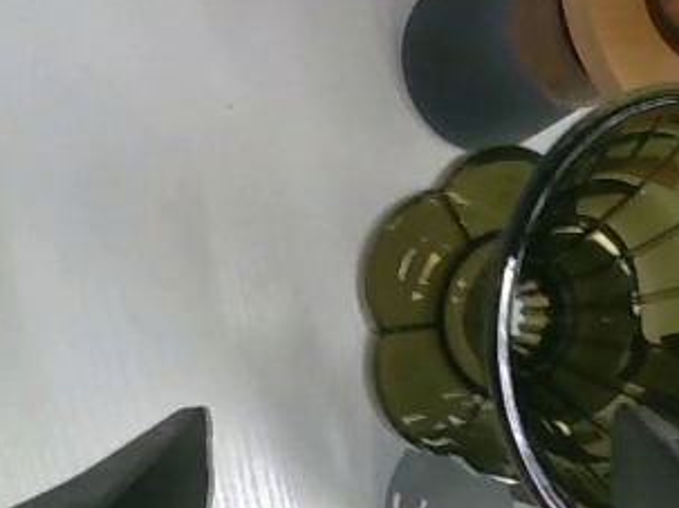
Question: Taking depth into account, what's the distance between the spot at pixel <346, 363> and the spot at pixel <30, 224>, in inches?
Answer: 5.9 inches

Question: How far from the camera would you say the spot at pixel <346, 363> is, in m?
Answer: 0.412 metres

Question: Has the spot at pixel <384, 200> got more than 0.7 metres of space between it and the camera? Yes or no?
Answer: no

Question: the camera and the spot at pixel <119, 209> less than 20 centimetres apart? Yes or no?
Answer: no

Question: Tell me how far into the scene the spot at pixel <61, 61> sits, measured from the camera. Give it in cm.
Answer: 36.0 centimetres

